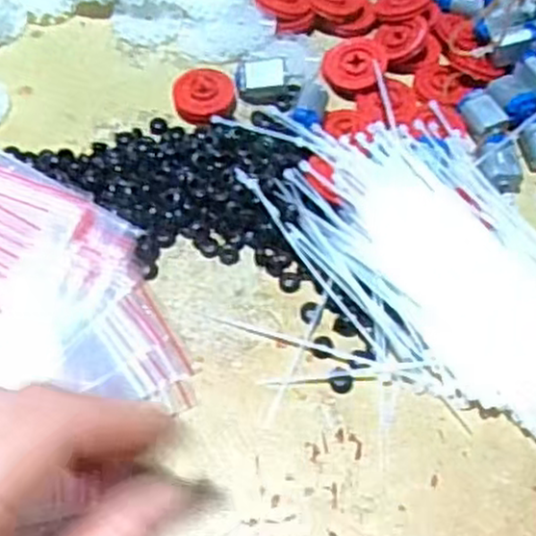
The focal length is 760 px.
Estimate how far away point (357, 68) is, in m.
0.408
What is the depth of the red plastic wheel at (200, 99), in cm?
40.4
